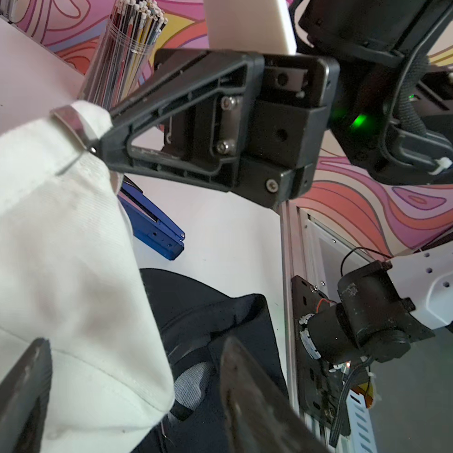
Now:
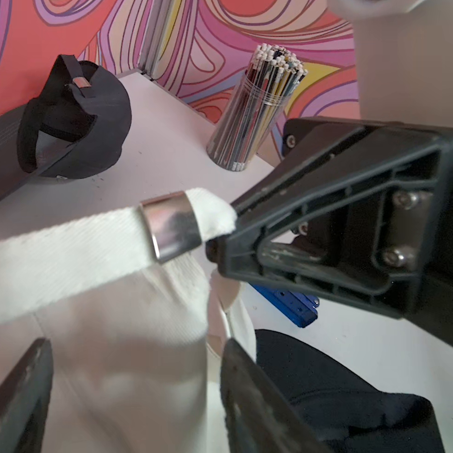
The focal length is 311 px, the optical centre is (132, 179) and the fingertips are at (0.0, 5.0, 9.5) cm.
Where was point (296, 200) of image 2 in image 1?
[154, 104]
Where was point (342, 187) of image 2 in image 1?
[185, 93]
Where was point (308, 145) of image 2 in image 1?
[167, 66]
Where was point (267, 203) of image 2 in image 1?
[133, 109]
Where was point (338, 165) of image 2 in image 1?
[184, 78]
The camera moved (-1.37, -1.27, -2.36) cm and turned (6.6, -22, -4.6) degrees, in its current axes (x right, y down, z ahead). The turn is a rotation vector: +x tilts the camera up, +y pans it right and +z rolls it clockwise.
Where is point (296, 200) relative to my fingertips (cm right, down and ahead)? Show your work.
Same point in image 1: (154, 104)
Lens distortion: small, but non-square pixels can throw off triangulation
Depth ≈ 10.8 cm
Right of the camera = (x - centre x) × depth / focal length = (296 - 132) × 10.8 / 311 = 5.7 cm
Down from the camera = (y - centre y) × depth / focal length = (200 - 179) × 10.8 / 311 = 0.7 cm
Offset = (right, down, depth) - fingertips = (5.7, 0.7, 10.8) - (0.0, 5.0, 9.5) = (5.7, -4.3, 1.3) cm
Would the fingertips close on that exact spot? no
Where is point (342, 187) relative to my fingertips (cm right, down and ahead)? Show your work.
Same point in image 1: (185, 93)
Lens distortion: small, but non-square pixels can throw off triangulation
Depth ≈ 10.7 cm
Right of the camera = (x - centre x) × depth / focal length = (342 - 132) × 10.7 / 311 = 7.2 cm
Down from the camera = (y - centre y) × depth / focal length = (187 - 179) × 10.7 / 311 = 0.3 cm
Offset = (right, down, depth) - fingertips = (7.2, 0.3, 10.7) - (0.0, 5.0, 9.5) = (7.2, -4.7, 1.2) cm
Would the fingertips close on that exact spot? no
